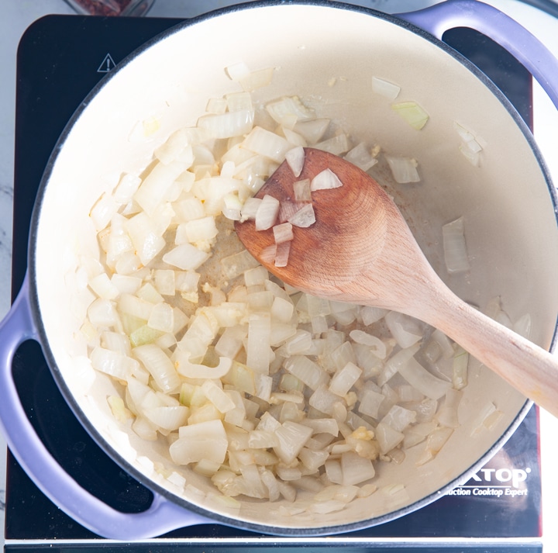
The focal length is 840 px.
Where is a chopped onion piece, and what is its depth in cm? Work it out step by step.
Position in the image: (455, 247)
Opposite edges: (452, 221), (457, 272)
Apparent span = √((457 − 452)² + (272 − 221)²) = 51 px
Physical span ≈ 2.6 cm
Depth = focal length × physical span ÷ apparent span = 840 × 2.6 ÷ 51 = 42.8 cm
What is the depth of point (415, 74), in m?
0.385
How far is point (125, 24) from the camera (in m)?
0.409
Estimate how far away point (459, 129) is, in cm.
39.6
